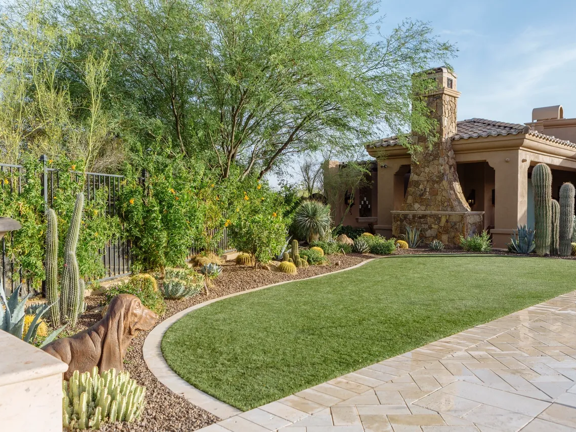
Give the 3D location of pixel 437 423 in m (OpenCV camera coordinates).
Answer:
(1.08, 1.50, 3.33)

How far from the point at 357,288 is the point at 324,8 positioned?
6.34 metres

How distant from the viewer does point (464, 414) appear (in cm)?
351

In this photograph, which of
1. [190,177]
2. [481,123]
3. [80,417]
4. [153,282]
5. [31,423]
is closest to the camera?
[31,423]

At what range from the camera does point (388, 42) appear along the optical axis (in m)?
12.4

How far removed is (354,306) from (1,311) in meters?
4.81

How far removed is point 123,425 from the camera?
3374mm

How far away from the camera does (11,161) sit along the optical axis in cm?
858

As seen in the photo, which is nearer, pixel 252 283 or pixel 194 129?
pixel 252 283

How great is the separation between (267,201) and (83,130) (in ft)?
14.5

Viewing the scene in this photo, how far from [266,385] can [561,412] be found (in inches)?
93.0

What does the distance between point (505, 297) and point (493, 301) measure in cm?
52

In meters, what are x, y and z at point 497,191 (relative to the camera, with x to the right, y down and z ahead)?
(7.38, -0.86, 16.19)

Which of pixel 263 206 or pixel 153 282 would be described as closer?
pixel 153 282

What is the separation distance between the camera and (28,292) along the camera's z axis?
22.5 feet

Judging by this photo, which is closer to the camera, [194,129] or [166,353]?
[166,353]

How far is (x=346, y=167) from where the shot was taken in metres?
20.9

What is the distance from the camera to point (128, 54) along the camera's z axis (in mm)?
10532

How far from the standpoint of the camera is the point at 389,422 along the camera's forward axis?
336 centimetres

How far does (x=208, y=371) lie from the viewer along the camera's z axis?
4439mm

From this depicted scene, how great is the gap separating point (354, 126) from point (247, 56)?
3.95 m

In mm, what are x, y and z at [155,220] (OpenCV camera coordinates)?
(-2424, 88, 8519)

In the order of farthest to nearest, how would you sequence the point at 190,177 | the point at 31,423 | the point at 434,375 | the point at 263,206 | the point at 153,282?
1. the point at 263,206
2. the point at 190,177
3. the point at 153,282
4. the point at 434,375
5. the point at 31,423
